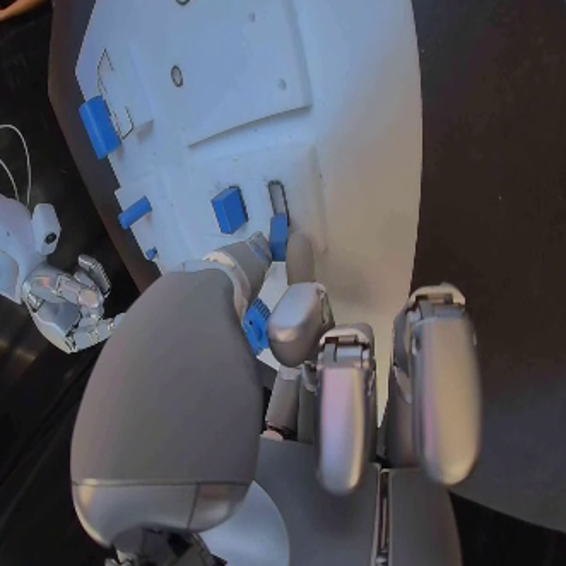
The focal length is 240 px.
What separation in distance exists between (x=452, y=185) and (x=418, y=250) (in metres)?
0.035

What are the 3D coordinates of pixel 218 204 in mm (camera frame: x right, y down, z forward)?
(-43, -43, 150)

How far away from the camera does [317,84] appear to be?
0.337ft

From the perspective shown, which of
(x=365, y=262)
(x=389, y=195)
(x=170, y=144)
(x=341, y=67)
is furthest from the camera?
(x=170, y=144)

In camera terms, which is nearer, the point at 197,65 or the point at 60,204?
the point at 197,65

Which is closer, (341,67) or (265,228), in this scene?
(341,67)

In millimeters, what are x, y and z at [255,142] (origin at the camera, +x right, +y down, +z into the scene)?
(-16, -72, 137)

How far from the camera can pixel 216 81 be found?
120 mm

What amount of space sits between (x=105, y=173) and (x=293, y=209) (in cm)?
36.8

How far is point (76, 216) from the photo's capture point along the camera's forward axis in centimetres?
60.2

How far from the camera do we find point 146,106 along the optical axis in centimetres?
16.4

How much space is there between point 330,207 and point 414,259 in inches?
2.14

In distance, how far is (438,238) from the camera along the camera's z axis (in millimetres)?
108

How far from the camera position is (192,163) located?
177mm

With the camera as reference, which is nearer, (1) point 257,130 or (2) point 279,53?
(2) point 279,53

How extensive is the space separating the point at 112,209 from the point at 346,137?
457 mm

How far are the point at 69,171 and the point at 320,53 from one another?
90.5 centimetres

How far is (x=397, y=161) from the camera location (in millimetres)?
103

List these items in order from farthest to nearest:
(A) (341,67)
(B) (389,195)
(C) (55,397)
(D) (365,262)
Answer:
(C) (55,397), (D) (365,262), (B) (389,195), (A) (341,67)

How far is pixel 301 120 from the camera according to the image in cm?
11.7

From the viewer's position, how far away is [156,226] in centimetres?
25.7

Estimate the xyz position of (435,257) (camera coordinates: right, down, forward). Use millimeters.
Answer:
(84, -12, 114)

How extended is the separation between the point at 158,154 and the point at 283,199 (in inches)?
5.78
